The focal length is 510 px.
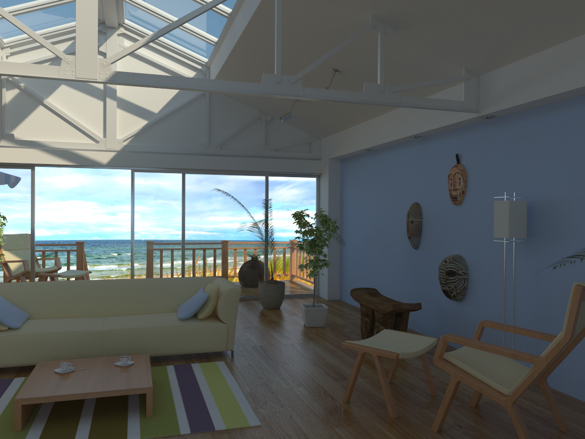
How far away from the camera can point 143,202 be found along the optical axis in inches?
292

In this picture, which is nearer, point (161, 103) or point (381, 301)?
point (381, 301)

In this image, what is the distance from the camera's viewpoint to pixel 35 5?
19.8 feet

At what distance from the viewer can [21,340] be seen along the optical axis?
4.13 metres

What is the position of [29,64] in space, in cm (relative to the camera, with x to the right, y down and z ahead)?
(-175, -104, 338)

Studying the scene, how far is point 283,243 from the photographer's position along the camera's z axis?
8.11 metres

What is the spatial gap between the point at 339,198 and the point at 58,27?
4673 mm

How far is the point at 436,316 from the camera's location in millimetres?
5402

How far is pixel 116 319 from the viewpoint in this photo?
467 cm

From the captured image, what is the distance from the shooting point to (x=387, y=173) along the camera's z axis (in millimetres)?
6479

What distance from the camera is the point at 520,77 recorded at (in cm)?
397

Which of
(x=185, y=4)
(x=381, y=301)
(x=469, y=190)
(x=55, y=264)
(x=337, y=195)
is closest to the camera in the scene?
(x=469, y=190)

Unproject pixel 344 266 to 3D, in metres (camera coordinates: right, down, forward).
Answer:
(0.80, 0.71, 7.77)

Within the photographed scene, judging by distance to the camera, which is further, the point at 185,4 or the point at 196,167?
the point at 196,167

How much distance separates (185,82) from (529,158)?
2.80 metres

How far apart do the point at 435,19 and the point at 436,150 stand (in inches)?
70.8

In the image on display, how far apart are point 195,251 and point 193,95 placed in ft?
7.73

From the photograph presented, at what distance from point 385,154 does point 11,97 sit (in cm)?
512

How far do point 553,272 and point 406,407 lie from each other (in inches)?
61.5

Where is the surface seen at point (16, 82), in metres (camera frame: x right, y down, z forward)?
(-3.74, -1.87, 6.88)

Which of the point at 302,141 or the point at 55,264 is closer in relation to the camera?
the point at 302,141

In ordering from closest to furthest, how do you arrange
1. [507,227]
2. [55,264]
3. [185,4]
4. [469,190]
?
[507,227] < [469,190] < [185,4] < [55,264]

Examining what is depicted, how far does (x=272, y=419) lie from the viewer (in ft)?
10.7
